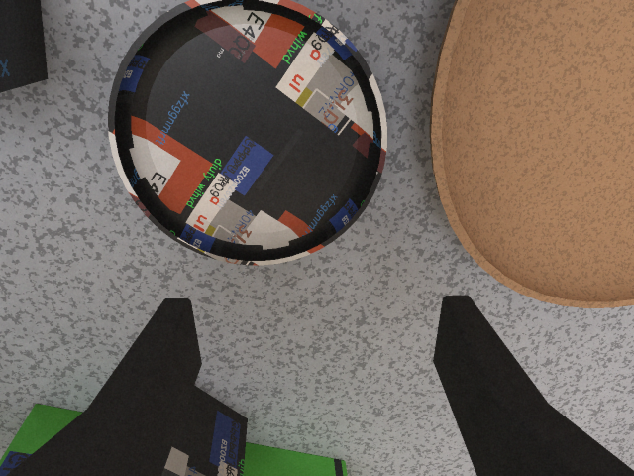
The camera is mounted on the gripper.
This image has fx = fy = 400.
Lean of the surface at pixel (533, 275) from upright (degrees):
42
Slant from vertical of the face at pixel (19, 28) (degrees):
0
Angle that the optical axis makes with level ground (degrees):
60
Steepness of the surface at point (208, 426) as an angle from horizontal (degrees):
90
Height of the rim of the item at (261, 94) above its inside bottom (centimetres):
0.9
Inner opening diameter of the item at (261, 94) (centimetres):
7.5
